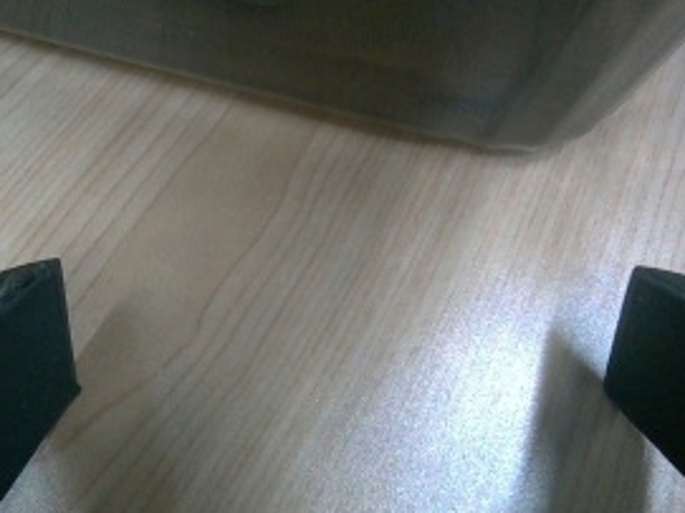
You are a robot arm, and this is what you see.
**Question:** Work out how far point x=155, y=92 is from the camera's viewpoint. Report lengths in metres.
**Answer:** 0.122 metres

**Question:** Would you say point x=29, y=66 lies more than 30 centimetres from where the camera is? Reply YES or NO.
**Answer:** NO

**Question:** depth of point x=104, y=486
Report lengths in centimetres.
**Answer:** 8.5 centimetres

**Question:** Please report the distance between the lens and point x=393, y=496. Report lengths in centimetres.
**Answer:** 8.9 centimetres

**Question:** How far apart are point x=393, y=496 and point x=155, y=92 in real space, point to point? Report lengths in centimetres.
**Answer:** 9.7 centimetres

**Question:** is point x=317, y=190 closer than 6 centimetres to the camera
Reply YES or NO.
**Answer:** NO

